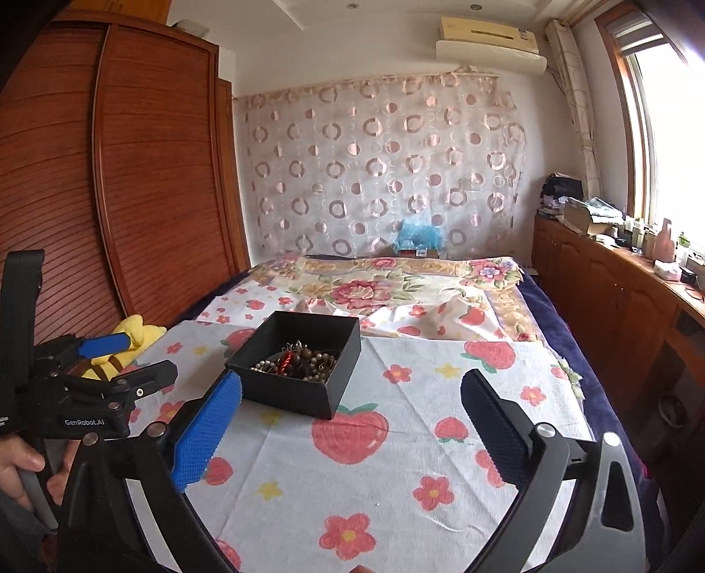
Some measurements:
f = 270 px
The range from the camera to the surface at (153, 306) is 86.6 cm.
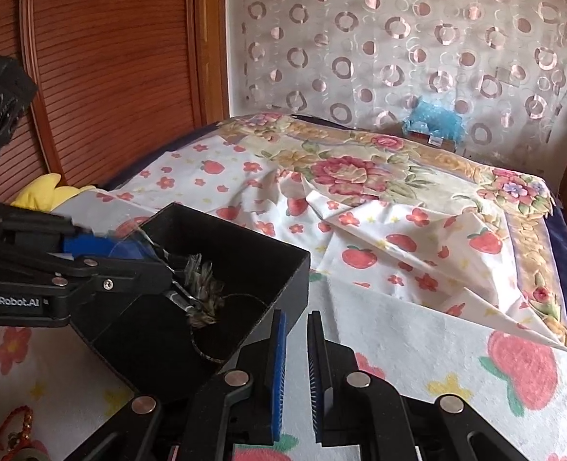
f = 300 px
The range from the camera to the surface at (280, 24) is 168.5 cm.
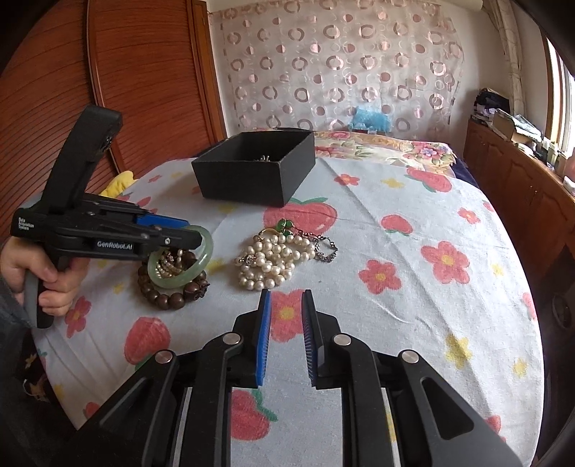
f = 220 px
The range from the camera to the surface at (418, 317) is 13.5 cm.
